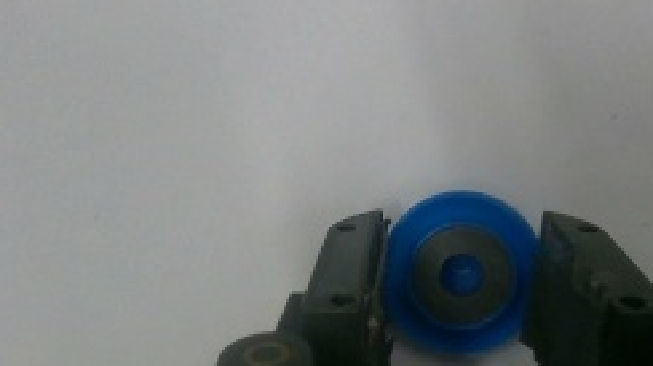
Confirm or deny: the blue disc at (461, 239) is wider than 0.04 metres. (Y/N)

N.

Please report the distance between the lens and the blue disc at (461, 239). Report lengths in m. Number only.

0.085

